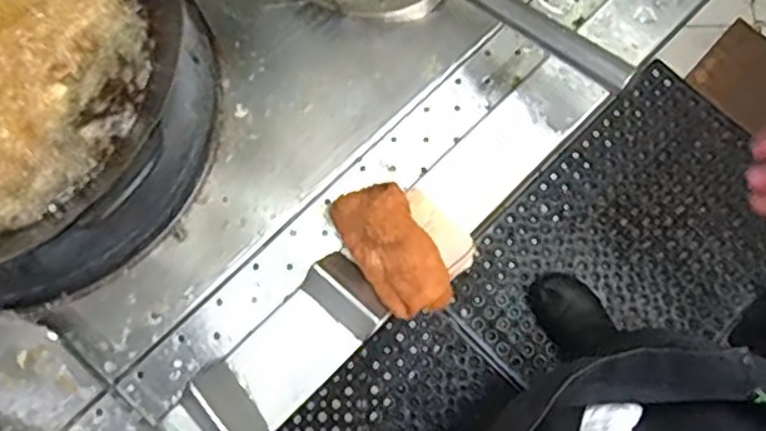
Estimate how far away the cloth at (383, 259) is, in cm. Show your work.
Edge pixels: (357, 190), (428, 312)
True size ≈ 13.3 cm
Size in pixels = √((428 - 357)² + (312 - 190)²) = 141 px
Focal length ≈ 720 px
Depth = focal length · true size / size in pixels = 720 · 13.3 / 141 = 67.9 cm
